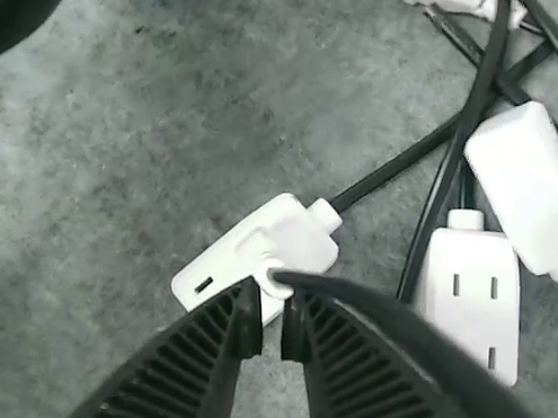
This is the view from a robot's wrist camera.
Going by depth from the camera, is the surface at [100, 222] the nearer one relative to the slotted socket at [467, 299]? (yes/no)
no
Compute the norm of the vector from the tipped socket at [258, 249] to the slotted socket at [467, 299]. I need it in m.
0.067 m
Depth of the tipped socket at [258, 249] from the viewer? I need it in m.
0.160 m
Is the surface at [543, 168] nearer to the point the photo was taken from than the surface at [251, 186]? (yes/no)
yes
